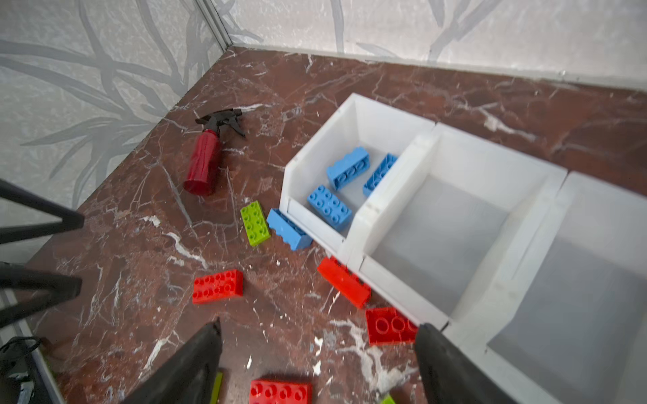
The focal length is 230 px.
Is the long red brick at (x=343, y=281) left or right of the gripper, and by how much, in cm? Answer in JSON. Positive means right.
=> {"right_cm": 3.4}
distance camera the long red brick at (x=343, y=281)
Use cm. Answer in JSON.
=> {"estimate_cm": 25.5}
Would you say the red toy brick at (x=390, y=325) is left or right of the gripper? Answer in JSON.
=> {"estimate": "right"}
Forward gap along the tool axis between gripper tips and the red toy brick at (x=390, y=325), in cm? Answer in JSON.
=> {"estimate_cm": 9.6}
